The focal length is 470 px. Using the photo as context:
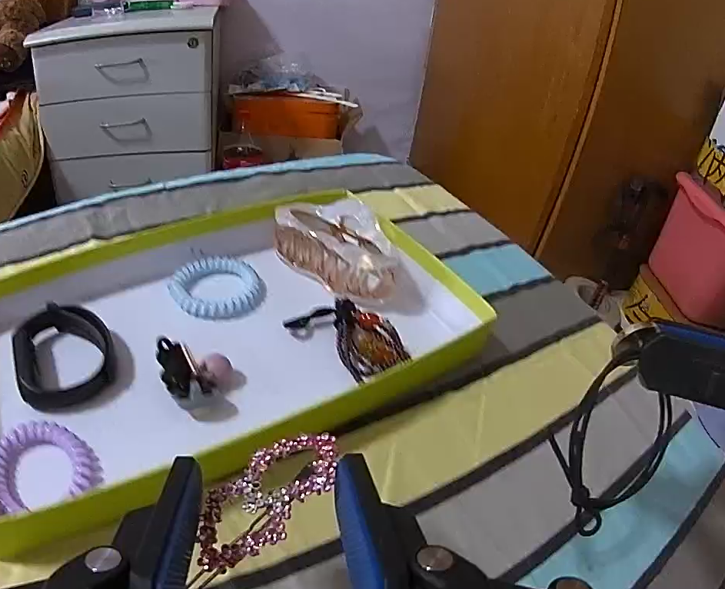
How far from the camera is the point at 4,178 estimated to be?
2.349 feet

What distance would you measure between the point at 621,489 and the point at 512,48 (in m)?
0.887

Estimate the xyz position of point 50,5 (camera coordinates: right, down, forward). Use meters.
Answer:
(-0.780, -0.832, 0.904)

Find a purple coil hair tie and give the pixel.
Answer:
[45,466]

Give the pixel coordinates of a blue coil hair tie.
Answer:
(217,285)

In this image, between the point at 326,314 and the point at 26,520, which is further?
the point at 326,314

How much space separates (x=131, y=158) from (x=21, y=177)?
0.832ft

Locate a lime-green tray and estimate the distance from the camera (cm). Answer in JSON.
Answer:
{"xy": [456, 285], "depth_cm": 28.3}

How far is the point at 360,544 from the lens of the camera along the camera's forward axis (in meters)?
0.085

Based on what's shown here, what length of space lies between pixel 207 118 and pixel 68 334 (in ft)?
2.710

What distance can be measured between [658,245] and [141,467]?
0.950m

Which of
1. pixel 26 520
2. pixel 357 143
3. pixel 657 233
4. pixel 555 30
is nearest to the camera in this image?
pixel 26 520

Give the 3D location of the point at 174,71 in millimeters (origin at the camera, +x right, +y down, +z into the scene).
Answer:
(-360, -470, 841)

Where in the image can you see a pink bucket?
[702,264]

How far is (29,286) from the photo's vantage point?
221 millimetres

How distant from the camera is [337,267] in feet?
0.919

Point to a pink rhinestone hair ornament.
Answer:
(266, 497)

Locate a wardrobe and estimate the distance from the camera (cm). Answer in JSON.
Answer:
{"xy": [581, 11], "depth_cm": 62.1}

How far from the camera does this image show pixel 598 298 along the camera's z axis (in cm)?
88.2

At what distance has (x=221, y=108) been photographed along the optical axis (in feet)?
3.704

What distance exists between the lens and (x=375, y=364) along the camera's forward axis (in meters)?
0.248

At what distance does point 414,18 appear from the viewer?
128.8 centimetres

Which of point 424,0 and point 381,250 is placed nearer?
point 381,250
